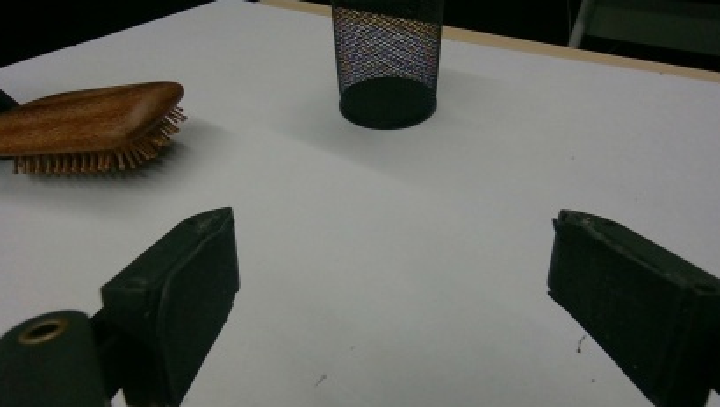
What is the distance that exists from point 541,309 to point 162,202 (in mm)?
235

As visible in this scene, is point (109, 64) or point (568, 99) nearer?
point (568, 99)

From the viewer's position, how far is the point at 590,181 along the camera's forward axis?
247mm

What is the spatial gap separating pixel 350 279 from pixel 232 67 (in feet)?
1.013

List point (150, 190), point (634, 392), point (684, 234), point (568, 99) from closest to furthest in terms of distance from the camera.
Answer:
point (634, 392) → point (684, 234) → point (150, 190) → point (568, 99)

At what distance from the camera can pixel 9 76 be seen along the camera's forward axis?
418mm

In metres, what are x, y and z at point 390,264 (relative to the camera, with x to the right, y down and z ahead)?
(0.017, 0.033, 0.206)

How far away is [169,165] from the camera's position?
0.282 m

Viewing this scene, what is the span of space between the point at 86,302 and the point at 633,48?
71.00 inches

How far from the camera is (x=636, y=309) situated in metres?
0.070

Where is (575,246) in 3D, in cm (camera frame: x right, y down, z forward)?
(4.8, 1.0, 8.6)

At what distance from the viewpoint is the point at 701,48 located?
114.3 cm

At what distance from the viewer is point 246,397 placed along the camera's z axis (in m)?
0.158

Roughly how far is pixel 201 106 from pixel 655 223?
1.167ft

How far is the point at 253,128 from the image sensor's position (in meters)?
0.315

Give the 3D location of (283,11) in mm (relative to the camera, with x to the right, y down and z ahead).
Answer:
(-110, -278, 548)

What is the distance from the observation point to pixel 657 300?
0.215 ft

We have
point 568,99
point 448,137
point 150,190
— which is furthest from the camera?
point 568,99

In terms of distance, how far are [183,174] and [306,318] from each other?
0.155m

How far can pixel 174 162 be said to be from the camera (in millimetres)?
285

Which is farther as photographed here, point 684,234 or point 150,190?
point 150,190

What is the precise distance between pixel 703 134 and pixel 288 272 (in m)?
0.310
